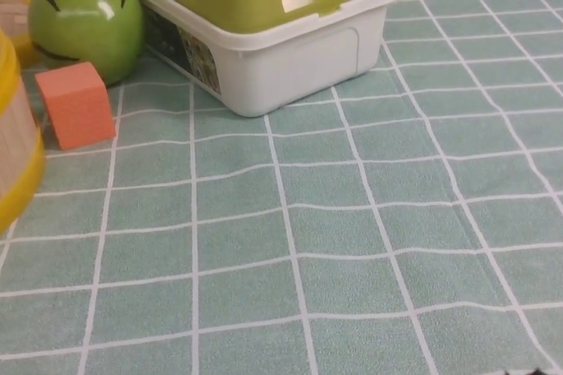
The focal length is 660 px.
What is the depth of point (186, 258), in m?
0.32
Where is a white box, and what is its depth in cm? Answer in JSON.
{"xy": [261, 70], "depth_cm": 38.5}
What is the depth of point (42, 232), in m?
0.34
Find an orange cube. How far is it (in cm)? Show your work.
Location: (73, 91)
Endpoints: (66, 66), (87, 145)
Size in pixels = √((87 - 66)² + (145 - 66)²) = 82 px
True size ≈ 4.6 cm
Depth = focal length · true size / size in pixels = 660 · 4.6 / 82 = 37.0 cm
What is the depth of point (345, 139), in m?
0.40
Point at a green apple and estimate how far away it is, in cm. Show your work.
Location: (83, 30)
Endpoints: (32, 42), (143, 42)
Size in pixels = 143 - 32 = 111 px
True size ≈ 6.9 cm
Depth = focal length · true size / size in pixels = 660 · 6.9 / 111 = 41.0 cm
